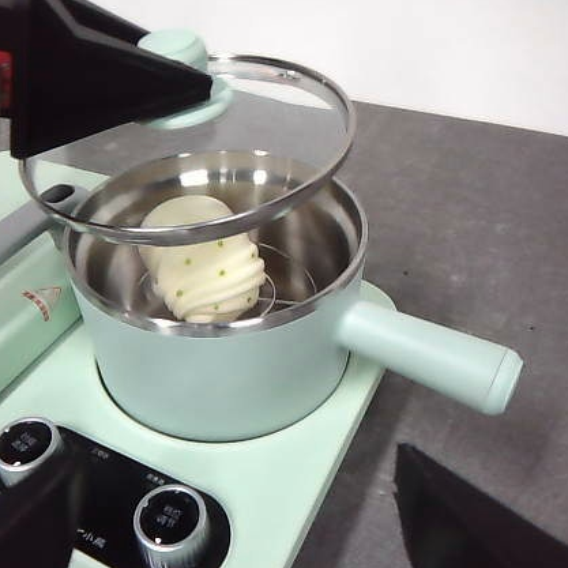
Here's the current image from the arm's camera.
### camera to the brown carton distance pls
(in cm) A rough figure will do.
Not in view.

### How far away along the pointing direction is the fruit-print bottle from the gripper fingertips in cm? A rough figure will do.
Not in this picture.

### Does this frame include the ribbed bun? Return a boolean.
True

